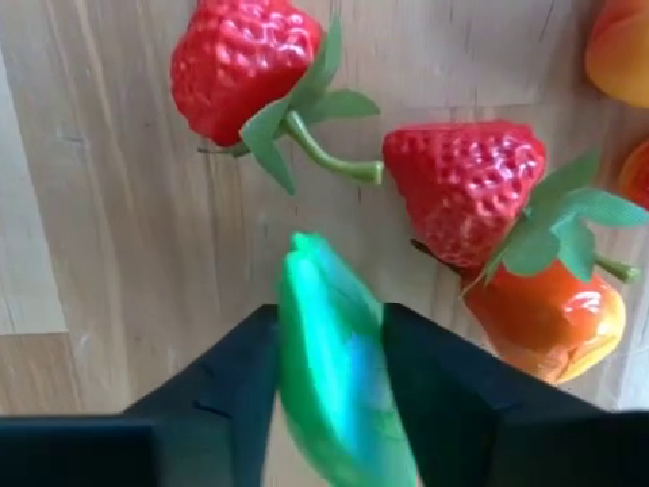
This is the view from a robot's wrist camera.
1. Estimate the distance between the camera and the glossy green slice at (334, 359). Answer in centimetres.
9.2cm
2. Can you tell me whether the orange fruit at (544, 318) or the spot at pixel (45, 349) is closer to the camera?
The orange fruit at (544, 318)
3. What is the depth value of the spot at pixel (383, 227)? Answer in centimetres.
11.6cm
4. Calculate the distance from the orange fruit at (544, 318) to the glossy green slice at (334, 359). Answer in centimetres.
4.7cm
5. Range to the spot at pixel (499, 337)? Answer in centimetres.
10.6cm
